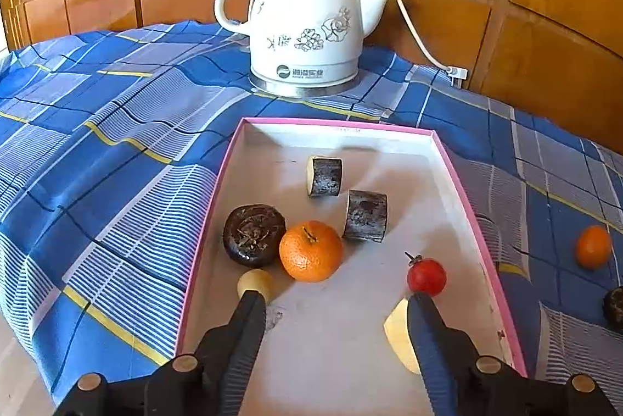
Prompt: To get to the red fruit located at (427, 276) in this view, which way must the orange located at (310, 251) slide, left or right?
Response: right

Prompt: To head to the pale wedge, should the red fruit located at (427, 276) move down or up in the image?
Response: down

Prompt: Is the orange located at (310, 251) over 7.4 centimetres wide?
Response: No.

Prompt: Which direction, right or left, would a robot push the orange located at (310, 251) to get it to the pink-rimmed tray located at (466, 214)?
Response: right

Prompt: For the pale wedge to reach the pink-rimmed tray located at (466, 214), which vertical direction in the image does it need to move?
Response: up

